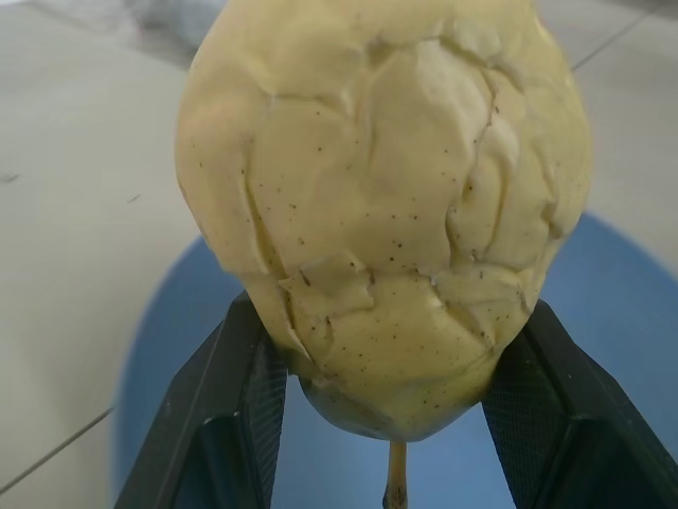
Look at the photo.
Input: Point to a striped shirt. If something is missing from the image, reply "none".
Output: none
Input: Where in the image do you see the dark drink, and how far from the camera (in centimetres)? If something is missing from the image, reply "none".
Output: none
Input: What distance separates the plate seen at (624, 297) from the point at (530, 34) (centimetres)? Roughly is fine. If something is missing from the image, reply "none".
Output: Approx. 14 cm.
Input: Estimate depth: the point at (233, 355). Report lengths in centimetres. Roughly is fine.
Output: Approx. 7 cm.
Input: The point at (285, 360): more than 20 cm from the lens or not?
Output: No.
